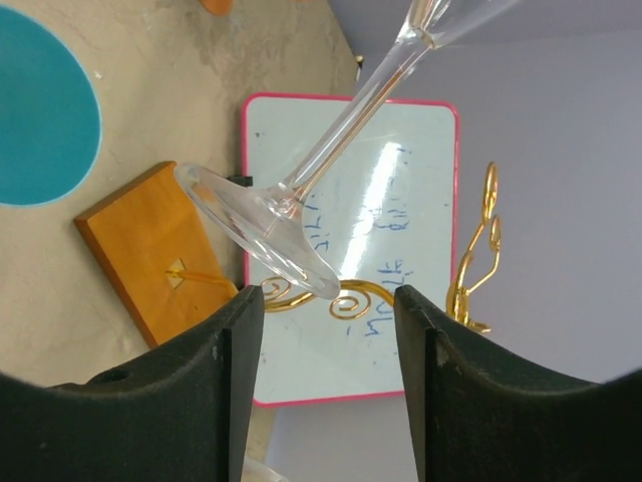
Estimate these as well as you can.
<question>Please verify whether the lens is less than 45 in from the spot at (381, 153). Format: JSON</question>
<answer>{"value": true}</answer>
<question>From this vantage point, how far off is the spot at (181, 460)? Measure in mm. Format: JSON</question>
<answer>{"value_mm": 69}</answer>
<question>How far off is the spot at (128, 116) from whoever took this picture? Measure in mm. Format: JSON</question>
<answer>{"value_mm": 434}</answer>
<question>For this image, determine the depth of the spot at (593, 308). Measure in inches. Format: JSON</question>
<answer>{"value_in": 25.0}</answer>
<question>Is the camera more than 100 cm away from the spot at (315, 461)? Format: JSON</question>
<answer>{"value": false}</answer>
